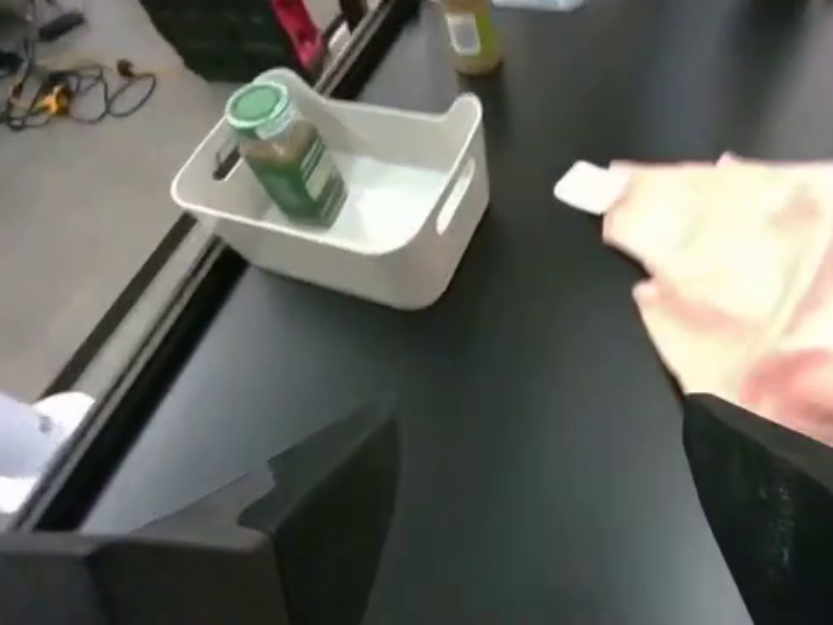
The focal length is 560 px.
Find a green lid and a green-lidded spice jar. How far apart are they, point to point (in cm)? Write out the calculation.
Green lid: pixel (259, 101), depth ≈ 36.6 cm
Green-lidded spice jar: pixel (283, 148), depth ≈ 37.8 cm
Gap across the image ≈ 3.0 cm
Depth gap = 37.8 − 36.6 = 1.2 cm
Straight-line distance = √(gap across the image² + depth gap²) = √(3.0² + 1.2²) = 3.2 cm
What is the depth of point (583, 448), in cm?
33.3
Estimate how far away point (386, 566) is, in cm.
31.9
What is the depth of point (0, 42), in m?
2.409
